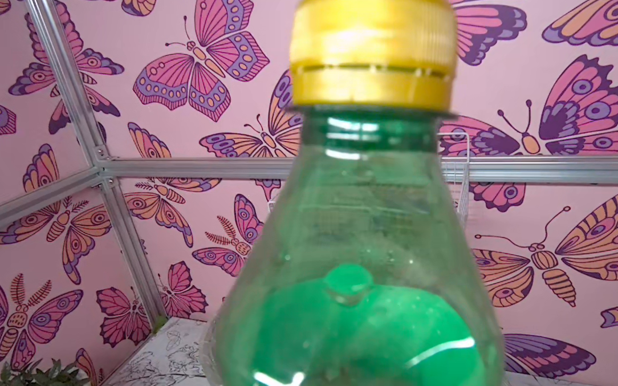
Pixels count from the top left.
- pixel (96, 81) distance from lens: 84.2 cm.
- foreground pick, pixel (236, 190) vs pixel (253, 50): Pixel (253, 50).
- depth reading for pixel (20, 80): 78.6 cm.
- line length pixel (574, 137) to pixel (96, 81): 87.3 cm.
